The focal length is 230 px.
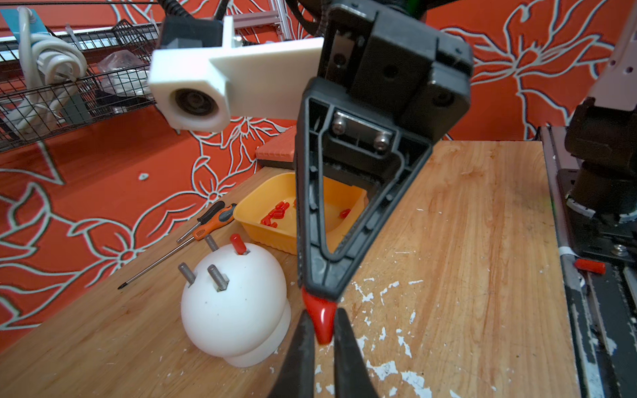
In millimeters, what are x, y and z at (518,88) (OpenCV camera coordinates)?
(486, -251, 528)

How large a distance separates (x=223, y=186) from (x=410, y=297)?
60.4cm

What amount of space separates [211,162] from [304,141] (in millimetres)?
650

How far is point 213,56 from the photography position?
100mm

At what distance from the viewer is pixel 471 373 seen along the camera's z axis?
216mm

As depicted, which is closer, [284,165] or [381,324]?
[381,324]

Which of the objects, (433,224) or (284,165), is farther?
(284,165)

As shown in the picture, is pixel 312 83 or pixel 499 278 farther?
pixel 499 278

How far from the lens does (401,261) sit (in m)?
0.334

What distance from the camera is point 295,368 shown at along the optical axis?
0.220ft

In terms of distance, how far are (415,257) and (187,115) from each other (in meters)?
0.326

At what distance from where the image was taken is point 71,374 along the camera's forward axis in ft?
1.069

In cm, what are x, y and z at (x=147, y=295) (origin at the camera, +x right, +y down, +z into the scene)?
(-30.2, 16.0, 41.0)

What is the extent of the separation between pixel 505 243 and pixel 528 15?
1.601 ft

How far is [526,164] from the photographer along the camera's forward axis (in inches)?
17.03

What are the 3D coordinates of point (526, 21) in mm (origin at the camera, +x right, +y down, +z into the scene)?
(451, -359, 466)

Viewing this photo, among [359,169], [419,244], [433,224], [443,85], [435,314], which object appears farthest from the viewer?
[433,224]

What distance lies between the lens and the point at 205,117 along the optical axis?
0.377ft

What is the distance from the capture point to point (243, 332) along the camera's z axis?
23.3 cm

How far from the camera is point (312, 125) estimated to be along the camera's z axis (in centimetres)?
10.6

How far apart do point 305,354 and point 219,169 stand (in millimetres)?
695

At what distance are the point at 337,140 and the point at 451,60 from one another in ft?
0.176

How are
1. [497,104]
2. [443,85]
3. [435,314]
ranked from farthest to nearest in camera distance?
[497,104]
[435,314]
[443,85]
